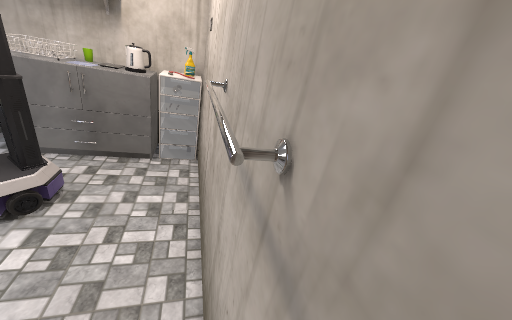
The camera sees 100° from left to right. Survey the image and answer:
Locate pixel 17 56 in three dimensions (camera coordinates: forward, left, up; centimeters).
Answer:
(164.4, 183.0, 79.4)

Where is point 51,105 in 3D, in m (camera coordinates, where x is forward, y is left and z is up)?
(1.840, 1.756, 0.468)

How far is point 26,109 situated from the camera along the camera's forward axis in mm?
1303

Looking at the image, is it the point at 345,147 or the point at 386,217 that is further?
the point at 345,147

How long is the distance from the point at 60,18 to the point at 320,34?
2.758m

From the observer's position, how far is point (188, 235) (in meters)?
1.490

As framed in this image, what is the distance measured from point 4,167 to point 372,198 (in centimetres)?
210.1

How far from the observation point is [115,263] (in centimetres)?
121.4

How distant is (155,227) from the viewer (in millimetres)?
1497

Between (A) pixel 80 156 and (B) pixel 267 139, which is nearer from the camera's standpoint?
(B) pixel 267 139

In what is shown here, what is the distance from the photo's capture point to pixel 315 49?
8.91 inches

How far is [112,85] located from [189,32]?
941 millimetres

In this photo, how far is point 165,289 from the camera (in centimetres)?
114.0

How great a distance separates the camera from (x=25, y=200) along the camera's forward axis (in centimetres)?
135.7

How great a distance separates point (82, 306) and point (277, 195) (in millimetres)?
1266

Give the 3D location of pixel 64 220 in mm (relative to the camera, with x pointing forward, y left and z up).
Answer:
(1405, 1256, -397)

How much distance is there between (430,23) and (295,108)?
0.152 m

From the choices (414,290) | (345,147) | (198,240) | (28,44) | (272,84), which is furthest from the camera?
(28,44)

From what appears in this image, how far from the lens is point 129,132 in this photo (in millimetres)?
2097

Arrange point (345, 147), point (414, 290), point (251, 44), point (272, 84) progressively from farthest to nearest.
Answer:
point (251, 44), point (272, 84), point (345, 147), point (414, 290)

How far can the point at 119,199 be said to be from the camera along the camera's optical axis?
65.95 inches

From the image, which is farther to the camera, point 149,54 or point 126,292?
point 149,54

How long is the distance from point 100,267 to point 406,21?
1564 millimetres
